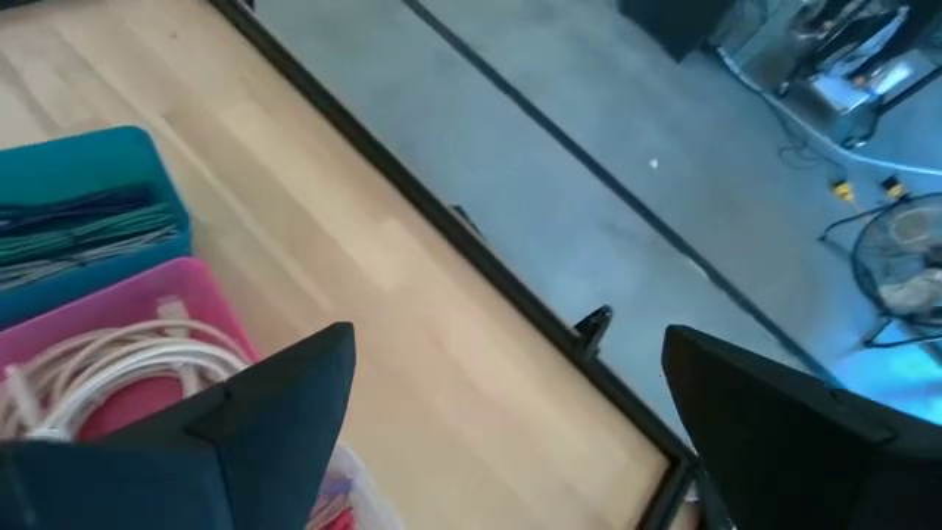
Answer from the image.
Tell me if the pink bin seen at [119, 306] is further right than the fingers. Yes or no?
No.
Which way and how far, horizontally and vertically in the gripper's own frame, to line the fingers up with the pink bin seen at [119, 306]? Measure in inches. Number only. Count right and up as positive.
(-11.4, -4.3)
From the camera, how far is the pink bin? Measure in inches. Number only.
14.9
